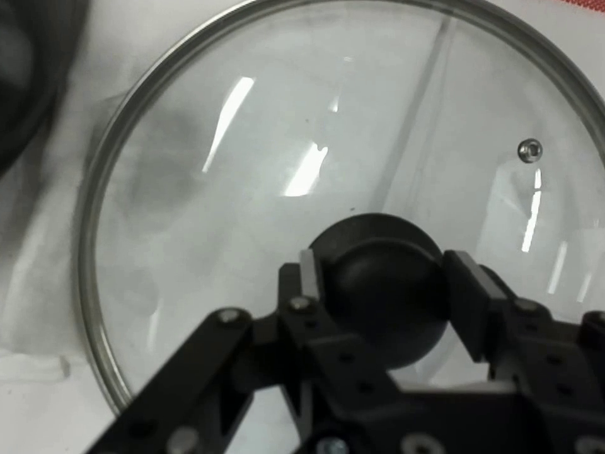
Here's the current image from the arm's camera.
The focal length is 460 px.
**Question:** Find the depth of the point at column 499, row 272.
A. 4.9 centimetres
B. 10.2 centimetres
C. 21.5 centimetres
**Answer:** C

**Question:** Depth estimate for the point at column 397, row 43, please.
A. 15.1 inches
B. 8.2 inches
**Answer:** B

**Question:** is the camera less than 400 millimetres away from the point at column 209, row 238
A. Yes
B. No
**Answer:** A

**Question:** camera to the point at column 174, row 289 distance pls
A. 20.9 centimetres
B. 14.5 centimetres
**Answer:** A

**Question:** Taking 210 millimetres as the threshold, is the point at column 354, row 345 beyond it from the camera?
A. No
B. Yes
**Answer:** A

